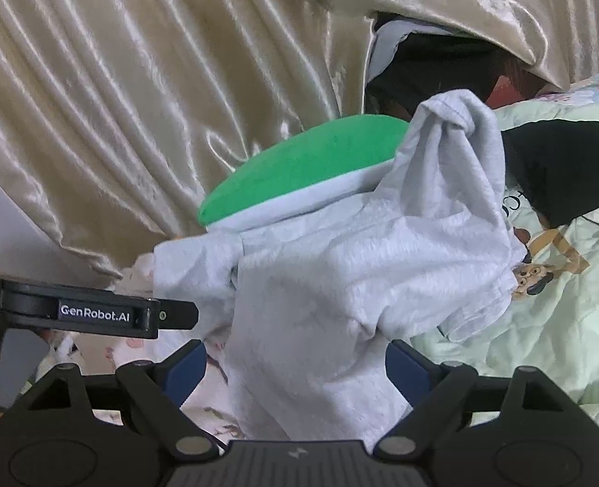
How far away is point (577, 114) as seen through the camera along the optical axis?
1.283 ft

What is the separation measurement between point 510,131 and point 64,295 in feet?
1.61

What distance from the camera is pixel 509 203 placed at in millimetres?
364

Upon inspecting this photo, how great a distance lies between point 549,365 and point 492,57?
60.3cm

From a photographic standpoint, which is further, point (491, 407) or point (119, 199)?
point (119, 199)

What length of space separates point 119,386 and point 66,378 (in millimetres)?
15

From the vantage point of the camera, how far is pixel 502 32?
19.72 inches

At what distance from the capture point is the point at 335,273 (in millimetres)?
251

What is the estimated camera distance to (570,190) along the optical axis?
0.31 m

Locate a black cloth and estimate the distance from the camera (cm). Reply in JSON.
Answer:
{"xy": [573, 174], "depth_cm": 31.1}

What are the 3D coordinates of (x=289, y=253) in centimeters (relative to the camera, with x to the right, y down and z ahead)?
(-0.9, 0.9, 31.4)

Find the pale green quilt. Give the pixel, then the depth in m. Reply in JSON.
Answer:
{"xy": [573, 314], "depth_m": 0.216}

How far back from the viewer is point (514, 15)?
48.4 centimetres

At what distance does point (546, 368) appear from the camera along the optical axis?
208 mm

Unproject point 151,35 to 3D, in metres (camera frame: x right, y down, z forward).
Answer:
(-0.289, -0.416, 0.551)

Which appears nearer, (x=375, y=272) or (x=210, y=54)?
(x=375, y=272)

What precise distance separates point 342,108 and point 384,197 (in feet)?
1.28

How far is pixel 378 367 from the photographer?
216 mm

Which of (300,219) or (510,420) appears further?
(300,219)
